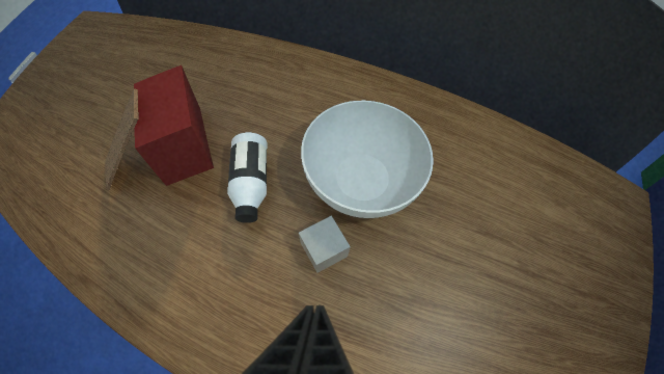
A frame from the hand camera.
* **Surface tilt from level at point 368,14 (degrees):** 90
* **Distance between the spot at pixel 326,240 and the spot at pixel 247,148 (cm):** 16.8
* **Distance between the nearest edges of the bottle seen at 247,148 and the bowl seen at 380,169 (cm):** 5.7
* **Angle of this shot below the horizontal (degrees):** 63
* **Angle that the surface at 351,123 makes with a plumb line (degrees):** 30
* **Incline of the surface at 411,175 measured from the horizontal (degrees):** 49
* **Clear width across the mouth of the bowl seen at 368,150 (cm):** 16.8
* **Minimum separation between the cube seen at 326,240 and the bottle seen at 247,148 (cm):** 6.2
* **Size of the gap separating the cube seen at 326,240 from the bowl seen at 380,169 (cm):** 0.9
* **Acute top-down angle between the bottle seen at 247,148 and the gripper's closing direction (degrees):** 86
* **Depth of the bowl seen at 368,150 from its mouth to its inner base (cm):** 7.0
